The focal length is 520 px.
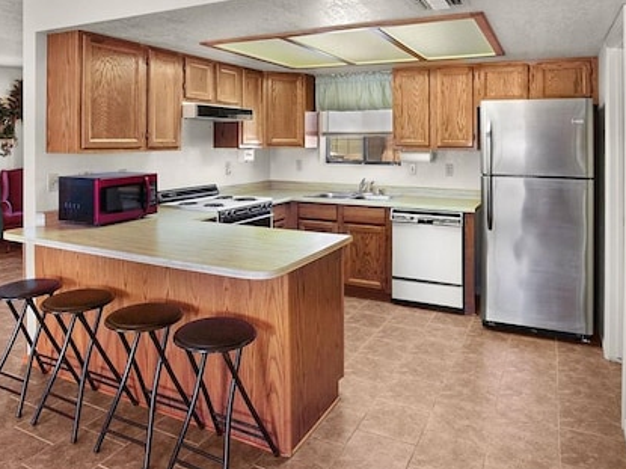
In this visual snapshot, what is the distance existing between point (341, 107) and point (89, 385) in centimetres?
355

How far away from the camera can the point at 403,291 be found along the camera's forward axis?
460cm

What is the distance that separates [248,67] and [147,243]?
2679 millimetres

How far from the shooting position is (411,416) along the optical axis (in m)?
2.77

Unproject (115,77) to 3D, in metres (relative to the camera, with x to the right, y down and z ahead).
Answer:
(-1.38, -1.10, 3.64)

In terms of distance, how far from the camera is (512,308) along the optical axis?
13.0 ft

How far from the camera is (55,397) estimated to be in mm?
3077

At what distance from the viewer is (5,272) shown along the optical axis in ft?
20.0

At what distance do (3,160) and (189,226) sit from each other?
5.39m

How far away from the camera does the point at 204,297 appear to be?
2702 millimetres

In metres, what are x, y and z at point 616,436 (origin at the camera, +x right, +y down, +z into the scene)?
(1.48, 0.99, 2.53)

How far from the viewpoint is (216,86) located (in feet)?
15.1

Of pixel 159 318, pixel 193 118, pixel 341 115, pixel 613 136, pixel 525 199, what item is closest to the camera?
pixel 159 318

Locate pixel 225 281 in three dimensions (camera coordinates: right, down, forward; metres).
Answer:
(-0.43, 0.23, 2.61)

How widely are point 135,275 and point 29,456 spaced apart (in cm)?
97

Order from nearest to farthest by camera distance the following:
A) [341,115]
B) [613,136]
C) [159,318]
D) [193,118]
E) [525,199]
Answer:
[159,318] → [613,136] → [525,199] → [193,118] → [341,115]

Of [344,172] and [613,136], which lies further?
[344,172]

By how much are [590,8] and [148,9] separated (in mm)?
2440

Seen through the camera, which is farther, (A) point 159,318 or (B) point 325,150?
(B) point 325,150

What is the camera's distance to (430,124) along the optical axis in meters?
4.71

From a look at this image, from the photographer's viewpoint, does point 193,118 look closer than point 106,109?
No

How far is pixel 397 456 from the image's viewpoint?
2.43 meters

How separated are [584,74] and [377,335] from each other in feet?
8.76
